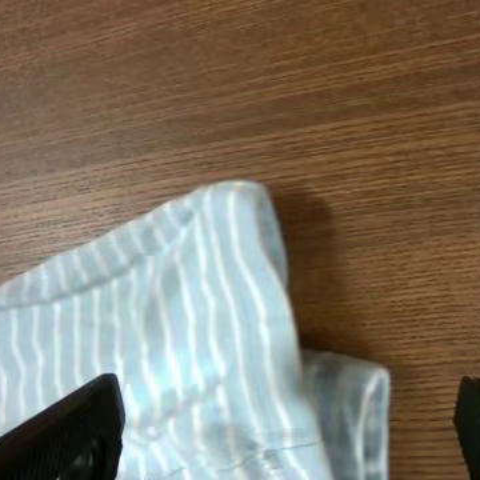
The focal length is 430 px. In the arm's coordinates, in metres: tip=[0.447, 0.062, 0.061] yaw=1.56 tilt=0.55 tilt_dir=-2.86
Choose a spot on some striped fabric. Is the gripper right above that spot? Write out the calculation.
Striped fabric: at (154, 307)
Spot straight below the gripper: (332, 348)
Gap right in the picture ≈ -0.074 m
Gap up in the picture ≈ 0.014 m
Picture right, in the arm's axes = (cos(yaw), sin(yaw)) = (cos(1.56), sin(1.56)) = (0.011, 1.000)
Picture up, in the arm's axes = (-sin(yaw), cos(yaw)) = (-1.000, 0.011)
Move = gap right × picture right + gap up × picture up = -0.074 × (0.011, 1.000) + 0.014 × (-1.000, 0.011) = (-0.015, -0.074) m
New position = tip + move = (0.447, 0.062) + (-0.015, -0.074) = (0.432, -0.012) m
Length of the move = √((-0.015)² + (-0.074)²) = 0.076 m
Lined up (within 0.02 m)? 0.076 ≥ 0.02, so no
